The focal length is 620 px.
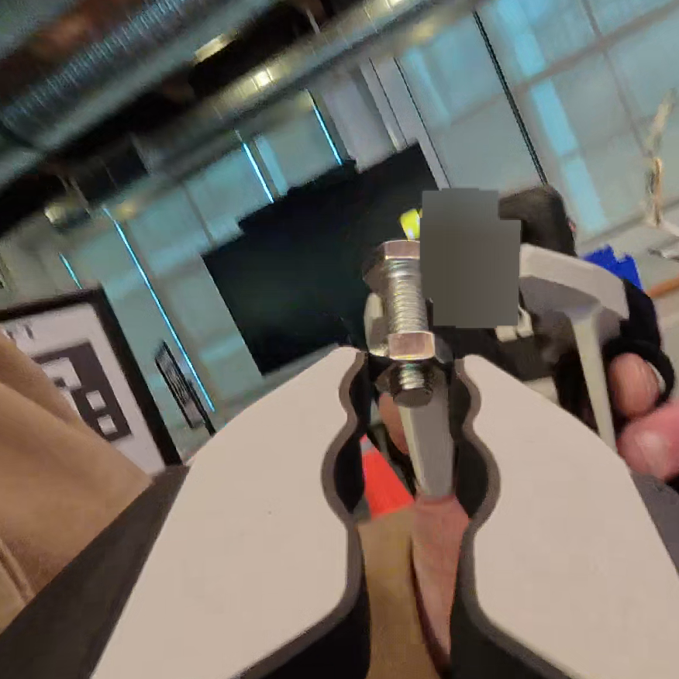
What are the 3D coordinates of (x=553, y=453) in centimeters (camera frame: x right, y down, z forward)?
(3.4, 1.9, 9.3)

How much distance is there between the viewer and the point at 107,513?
30.6 cm

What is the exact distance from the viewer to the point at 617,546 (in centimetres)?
7.5

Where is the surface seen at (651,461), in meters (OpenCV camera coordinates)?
(0.094, 0.037, 0.173)

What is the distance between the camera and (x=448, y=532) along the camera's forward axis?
9.97 inches

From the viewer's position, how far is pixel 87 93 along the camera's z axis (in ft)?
12.627

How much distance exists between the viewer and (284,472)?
9.3 cm

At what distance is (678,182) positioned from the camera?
4.690 m

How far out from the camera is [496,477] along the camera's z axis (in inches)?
3.54

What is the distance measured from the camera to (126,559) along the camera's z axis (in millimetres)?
81

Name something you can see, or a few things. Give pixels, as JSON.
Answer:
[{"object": "silver hex bolt", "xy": [402, 298]}, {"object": "nut", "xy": [412, 346]}]
